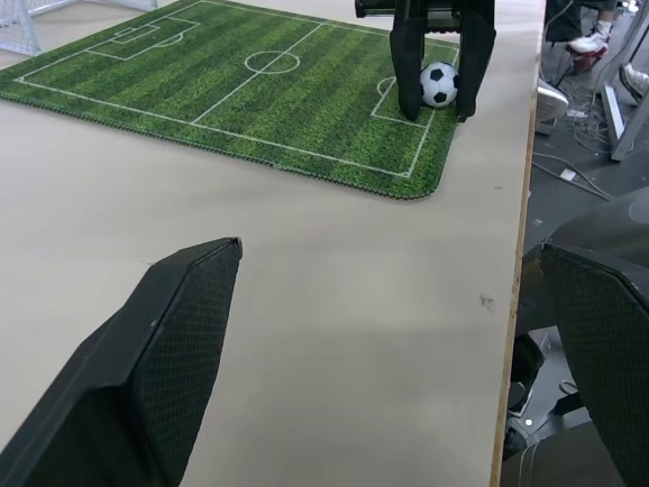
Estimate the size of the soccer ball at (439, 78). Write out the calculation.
True span: about 2.3 cm
Endpoints: (439, 62), (439, 107)
Apparent span = 107 - 62 = 45 px
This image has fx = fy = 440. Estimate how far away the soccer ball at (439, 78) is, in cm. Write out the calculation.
Depth = focal length * true span / apparent span = 440 * 2.3 / 45 = 22.5 cm
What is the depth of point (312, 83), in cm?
25.5
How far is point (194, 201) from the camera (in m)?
0.172
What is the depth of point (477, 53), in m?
0.225
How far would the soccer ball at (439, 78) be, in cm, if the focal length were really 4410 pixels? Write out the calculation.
Depth = focal length * true span / apparent span = 4410 * 2.3 / 45 = 225.4 cm
